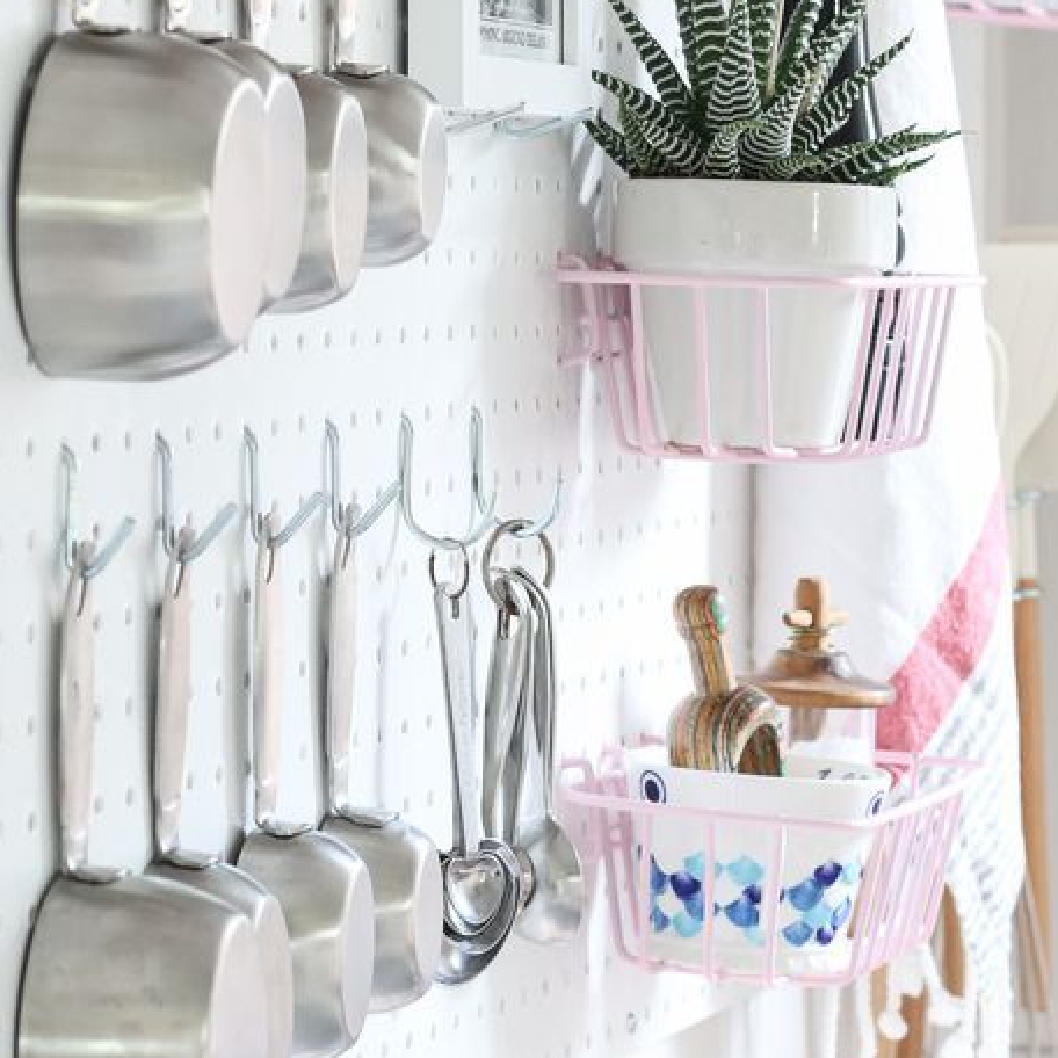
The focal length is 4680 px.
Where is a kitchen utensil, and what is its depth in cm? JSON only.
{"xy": [1033, 462], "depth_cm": 190.6}
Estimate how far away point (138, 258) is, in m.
1.200
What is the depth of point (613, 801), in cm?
147.9
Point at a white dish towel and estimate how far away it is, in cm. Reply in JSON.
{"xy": [924, 548], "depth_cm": 160.8}
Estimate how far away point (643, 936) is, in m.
1.508
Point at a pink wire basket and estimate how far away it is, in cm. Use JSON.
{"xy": [766, 868], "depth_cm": 147.5}
